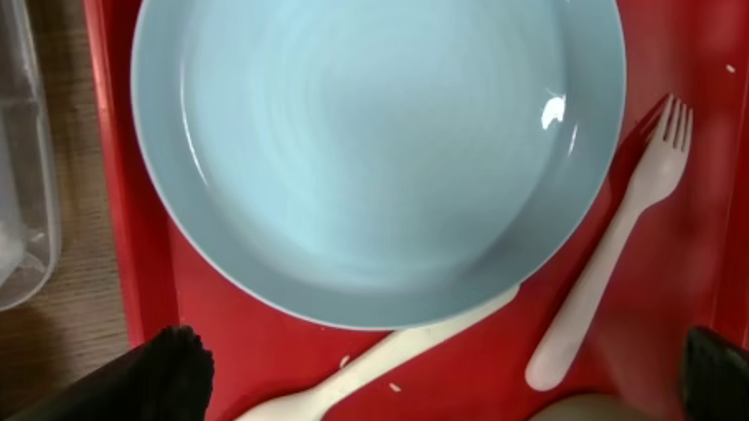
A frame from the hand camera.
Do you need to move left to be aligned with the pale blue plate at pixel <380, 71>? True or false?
true
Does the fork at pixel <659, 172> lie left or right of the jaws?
right
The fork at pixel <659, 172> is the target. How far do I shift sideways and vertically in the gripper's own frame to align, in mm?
right by 102 millimetres, then down by 42 millimetres
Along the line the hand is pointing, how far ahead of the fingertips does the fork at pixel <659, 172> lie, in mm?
roughly 155 millimetres
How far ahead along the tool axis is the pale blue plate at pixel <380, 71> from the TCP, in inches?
roughly 5.3 inches
